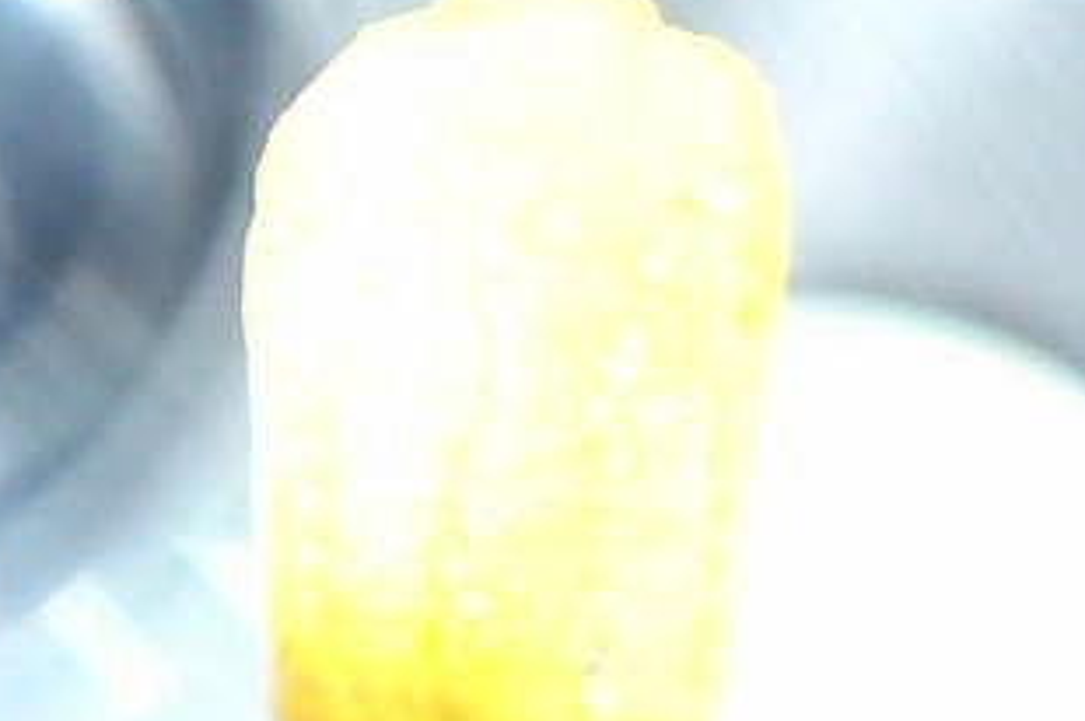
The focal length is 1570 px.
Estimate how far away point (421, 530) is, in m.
0.095
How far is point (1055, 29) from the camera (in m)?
0.350
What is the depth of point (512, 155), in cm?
9.7
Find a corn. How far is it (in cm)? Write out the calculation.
Position in the image: (505, 656)
Opposite edges: (271, 642), (726, 642)
Apparent size = 726 - 271 = 455 px
True size ~ 3.0 cm
Distance = focal length * true size / apparent size = 1570 * 3.0 / 455 = 10.4 cm
